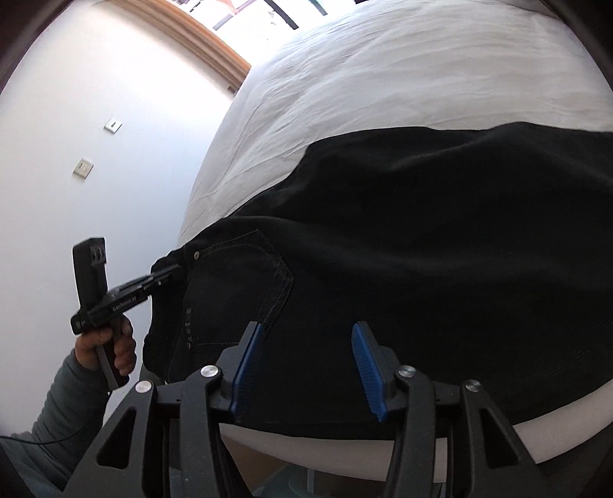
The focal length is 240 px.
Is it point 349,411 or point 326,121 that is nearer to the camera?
point 349,411

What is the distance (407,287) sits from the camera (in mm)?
135

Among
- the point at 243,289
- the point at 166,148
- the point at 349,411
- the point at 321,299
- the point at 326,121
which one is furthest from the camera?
the point at 166,148

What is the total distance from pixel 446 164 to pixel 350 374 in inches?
6.26

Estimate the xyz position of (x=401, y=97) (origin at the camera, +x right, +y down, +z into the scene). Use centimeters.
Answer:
(11.8, -21.0, 22.2)

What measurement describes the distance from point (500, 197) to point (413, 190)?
65mm

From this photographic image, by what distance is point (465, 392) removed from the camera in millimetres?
61

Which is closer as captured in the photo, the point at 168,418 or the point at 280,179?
the point at 168,418

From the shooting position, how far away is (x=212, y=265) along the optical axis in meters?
0.260

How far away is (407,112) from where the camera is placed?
0.210 metres

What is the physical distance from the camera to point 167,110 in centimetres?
117.6

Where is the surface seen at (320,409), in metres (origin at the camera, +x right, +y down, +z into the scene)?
(0.010, 0.101, 0.144)

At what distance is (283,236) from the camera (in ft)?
0.678

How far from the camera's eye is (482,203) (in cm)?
11.7

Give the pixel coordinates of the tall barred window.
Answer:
[267, 11]

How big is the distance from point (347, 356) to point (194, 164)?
5.259ft

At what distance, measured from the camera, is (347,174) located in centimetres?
18.2

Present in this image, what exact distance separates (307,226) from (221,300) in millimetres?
118
